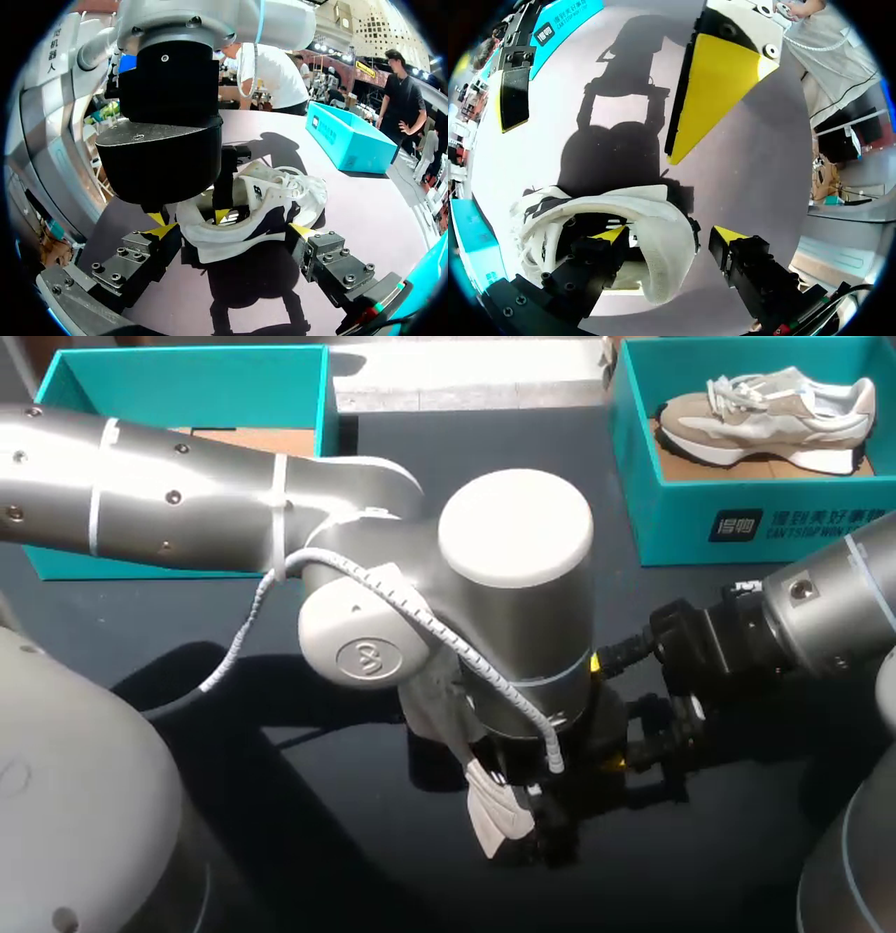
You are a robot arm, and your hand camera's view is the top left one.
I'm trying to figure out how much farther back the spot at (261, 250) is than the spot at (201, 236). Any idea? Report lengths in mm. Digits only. 55
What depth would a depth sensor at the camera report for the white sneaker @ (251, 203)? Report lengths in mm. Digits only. 174
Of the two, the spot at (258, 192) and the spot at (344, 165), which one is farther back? spot at (344, 165)
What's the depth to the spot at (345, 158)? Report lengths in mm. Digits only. 357
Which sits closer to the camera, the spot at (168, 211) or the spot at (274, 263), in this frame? spot at (274, 263)
